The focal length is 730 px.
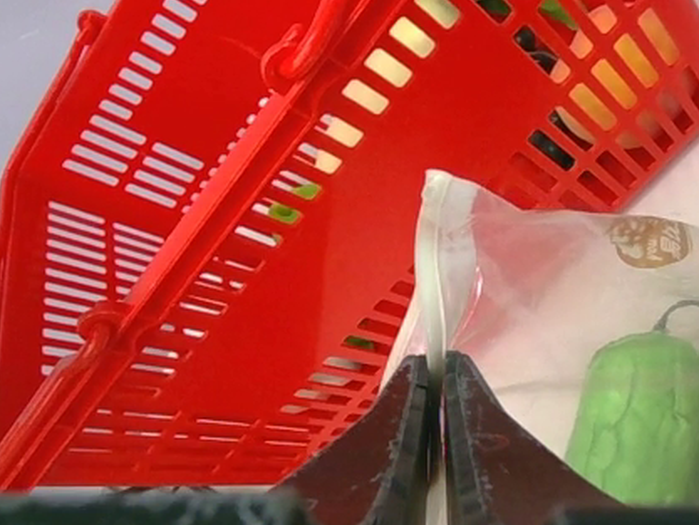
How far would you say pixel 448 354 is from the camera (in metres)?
0.139

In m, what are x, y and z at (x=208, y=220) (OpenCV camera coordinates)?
(-0.058, -0.017, 0.311)

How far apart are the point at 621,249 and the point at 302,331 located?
0.206 metres

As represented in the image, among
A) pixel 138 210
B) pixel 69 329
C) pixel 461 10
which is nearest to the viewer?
pixel 461 10

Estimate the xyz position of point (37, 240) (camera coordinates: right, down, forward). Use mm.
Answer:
(-220, -15, 545)

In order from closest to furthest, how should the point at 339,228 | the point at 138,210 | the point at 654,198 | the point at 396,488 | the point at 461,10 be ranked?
the point at 396,488
the point at 461,10
the point at 339,228
the point at 654,198
the point at 138,210

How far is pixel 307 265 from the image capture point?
1.153ft

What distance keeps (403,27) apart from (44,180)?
1.276 ft

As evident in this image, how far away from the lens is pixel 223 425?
41.6 cm

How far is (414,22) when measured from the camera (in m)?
0.284

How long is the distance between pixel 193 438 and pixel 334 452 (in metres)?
0.340

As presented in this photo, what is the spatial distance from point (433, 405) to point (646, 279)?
0.399 ft

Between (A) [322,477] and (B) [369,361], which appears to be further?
(B) [369,361]

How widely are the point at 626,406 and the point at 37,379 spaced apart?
35.3 centimetres

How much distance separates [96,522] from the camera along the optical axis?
0.114 feet

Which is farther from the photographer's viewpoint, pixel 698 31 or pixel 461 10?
pixel 698 31

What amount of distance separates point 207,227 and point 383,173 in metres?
0.080

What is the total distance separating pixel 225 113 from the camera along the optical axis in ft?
1.974

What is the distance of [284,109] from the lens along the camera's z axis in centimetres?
27.9

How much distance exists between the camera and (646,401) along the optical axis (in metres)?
0.247

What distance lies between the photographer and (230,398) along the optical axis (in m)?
0.400

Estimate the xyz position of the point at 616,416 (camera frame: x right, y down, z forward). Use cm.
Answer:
(9.3, 5.4, 24.4)

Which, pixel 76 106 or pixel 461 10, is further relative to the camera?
pixel 76 106
